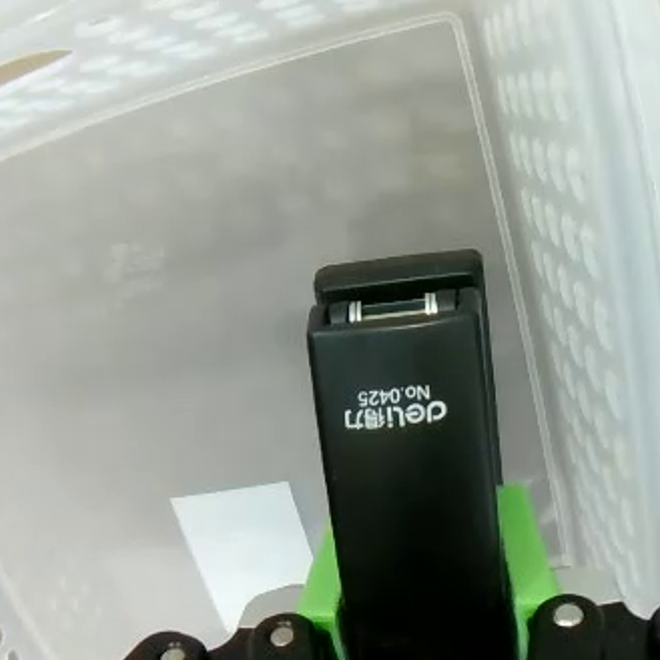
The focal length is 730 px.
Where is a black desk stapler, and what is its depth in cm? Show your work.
Pixel: (406, 502)
Edges: (331, 529), (498, 514)
Apparent span = sqrt((498 - 331)^2 + (529 - 514)^2) = 168 px
True span: about 2.8 cm
Distance = focal length * true span / apparent span = 730 * 2.8 / 168 = 12.2 cm
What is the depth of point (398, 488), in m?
0.114
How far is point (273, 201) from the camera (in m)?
0.166
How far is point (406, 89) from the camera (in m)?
0.155
